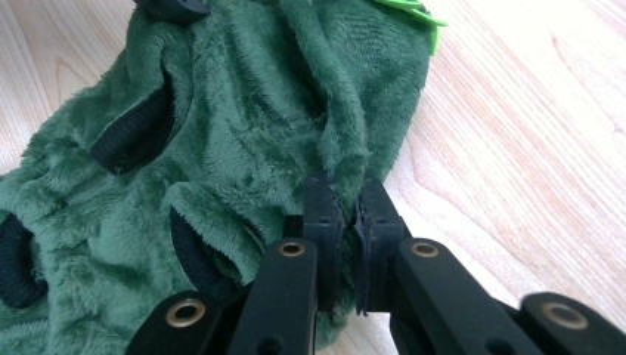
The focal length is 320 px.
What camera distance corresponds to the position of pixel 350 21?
0.367 feet

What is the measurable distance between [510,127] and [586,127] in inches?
1.48

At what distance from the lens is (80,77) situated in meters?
0.183

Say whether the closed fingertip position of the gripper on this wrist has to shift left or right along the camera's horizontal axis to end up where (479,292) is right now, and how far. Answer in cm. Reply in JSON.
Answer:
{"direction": "right", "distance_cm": 2.1}

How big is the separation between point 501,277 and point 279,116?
0.397ft

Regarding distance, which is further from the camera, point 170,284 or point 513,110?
point 513,110

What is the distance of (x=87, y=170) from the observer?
126mm

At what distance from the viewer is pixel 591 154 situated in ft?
0.511

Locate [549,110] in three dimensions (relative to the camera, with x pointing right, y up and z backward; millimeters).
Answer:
(121, 34, -162)

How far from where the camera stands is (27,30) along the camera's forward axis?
0.636ft

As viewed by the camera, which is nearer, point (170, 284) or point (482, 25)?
point (170, 284)

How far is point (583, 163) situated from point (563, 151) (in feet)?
0.035

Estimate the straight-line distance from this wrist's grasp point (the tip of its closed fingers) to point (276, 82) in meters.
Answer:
0.046

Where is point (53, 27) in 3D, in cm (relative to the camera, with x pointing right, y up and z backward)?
(-15.7, 9.1, -19.3)

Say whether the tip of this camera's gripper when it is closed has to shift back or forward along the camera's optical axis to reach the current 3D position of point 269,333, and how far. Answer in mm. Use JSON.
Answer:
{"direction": "back", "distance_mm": 63}

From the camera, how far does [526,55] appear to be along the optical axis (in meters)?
0.171

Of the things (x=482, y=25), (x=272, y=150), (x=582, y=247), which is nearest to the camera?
(x=272, y=150)

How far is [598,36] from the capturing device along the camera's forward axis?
171 mm

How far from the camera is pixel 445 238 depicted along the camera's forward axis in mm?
149

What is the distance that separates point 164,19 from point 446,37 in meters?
0.142

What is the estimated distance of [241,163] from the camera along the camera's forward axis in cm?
11.3

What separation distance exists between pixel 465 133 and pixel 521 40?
65 millimetres

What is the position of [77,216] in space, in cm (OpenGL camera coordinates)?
(-8.6, -1.4, -11.6)

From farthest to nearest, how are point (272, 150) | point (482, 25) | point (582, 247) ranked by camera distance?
point (482, 25) → point (582, 247) → point (272, 150)

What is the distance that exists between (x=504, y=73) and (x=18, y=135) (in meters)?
0.265

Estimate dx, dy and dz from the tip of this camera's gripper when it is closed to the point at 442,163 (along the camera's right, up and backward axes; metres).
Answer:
(0.055, 0.013, -0.046)

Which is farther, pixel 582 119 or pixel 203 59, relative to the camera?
pixel 582 119
